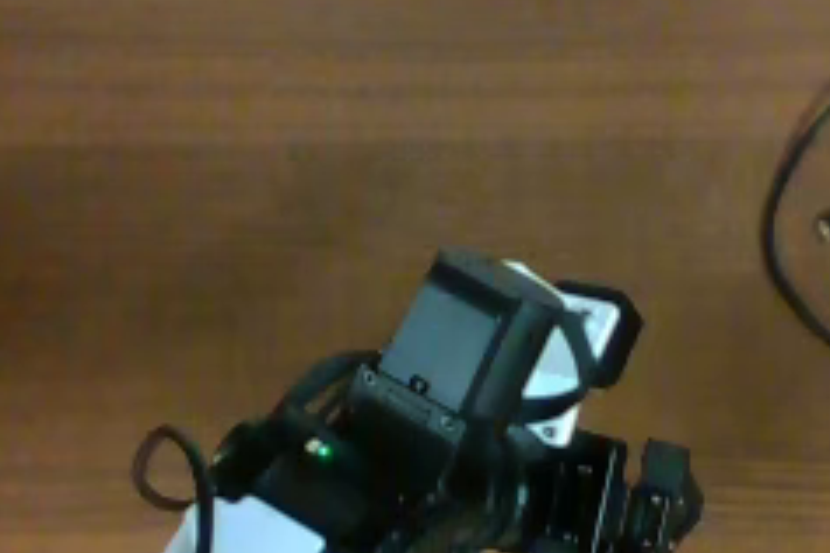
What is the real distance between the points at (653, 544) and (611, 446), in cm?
4.9
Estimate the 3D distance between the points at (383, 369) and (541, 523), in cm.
13.0
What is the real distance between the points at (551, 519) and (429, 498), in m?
0.15
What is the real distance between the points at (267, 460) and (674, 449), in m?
0.22
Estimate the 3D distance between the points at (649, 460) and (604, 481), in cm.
3.0
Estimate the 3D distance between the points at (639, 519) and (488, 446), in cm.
8.6
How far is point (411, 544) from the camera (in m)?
0.58
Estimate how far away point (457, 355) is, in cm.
60.8
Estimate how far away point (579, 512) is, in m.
0.71
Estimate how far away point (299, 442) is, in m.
0.58
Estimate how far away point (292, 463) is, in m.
0.57
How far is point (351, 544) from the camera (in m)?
0.55
